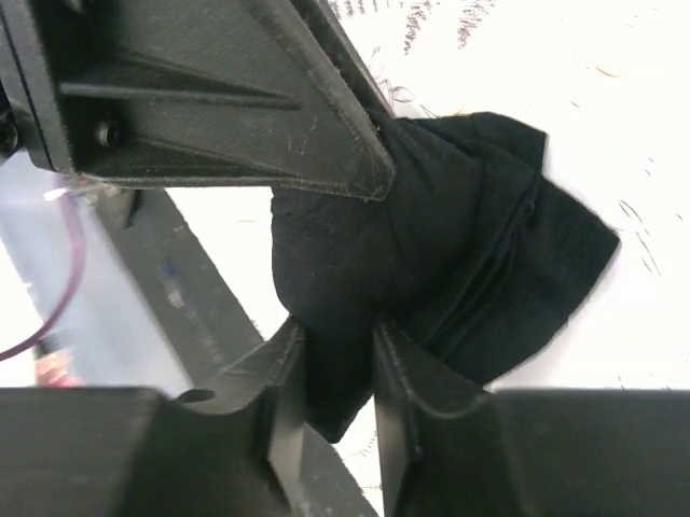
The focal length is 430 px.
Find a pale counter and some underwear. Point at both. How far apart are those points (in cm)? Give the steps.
Pale counter: at (615, 66), depth: about 10.0 cm
Underwear: at (464, 238), depth: about 11.8 cm
Difference across the image: about 5.1 cm
Depth difference = 11.8 - 10.0 = 1.8 cm
Distance = sqrt(difference across the image^2 + depth difference^2) = sqrt(5.1^2 + 1.8^2) = 5.4 cm
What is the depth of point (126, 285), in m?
0.357
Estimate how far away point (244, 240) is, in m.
0.222
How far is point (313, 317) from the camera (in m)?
0.130
